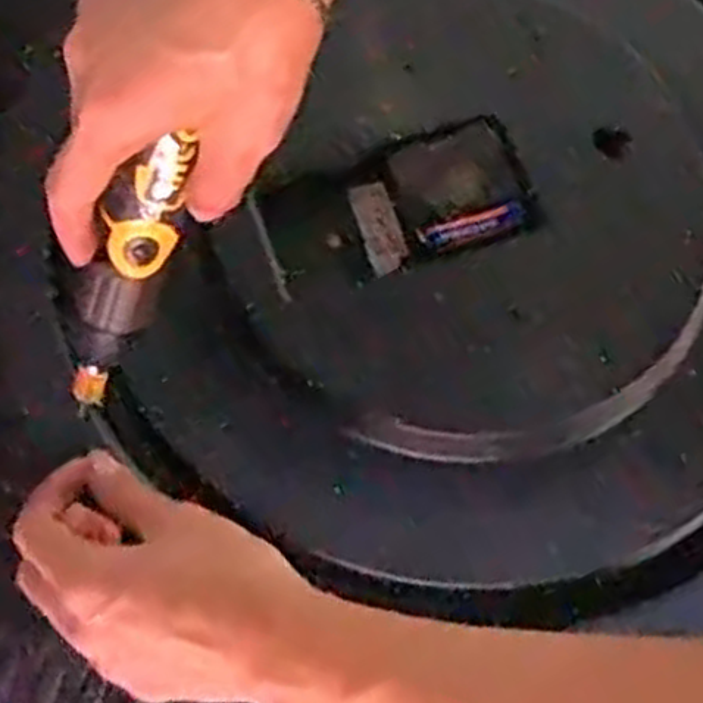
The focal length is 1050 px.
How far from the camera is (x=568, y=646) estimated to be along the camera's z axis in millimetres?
353

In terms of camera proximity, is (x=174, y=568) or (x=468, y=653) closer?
(x=468, y=653)

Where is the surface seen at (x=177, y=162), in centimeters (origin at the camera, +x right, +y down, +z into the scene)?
(-6.4, -6.9, 37.4)

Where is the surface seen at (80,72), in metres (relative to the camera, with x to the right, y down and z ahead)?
(-0.089, -0.092, 0.334)

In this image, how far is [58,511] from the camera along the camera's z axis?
1.440ft

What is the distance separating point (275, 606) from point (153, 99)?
189 millimetres

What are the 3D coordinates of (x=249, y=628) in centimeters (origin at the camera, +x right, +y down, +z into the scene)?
(-3.8, 9.9, 39.1)

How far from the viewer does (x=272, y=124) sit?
34.3 cm

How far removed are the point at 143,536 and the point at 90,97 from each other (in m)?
0.186

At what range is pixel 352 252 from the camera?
1.656 feet

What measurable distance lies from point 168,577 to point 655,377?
23.3cm

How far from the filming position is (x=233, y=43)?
320 millimetres

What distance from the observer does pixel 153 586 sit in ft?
1.329

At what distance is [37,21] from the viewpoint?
565 millimetres

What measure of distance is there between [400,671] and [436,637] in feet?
0.058

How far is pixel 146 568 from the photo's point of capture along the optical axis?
1.350 feet

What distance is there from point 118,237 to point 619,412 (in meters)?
0.237

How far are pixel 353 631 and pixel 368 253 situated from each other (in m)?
0.190

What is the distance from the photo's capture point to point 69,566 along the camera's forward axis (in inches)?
16.28
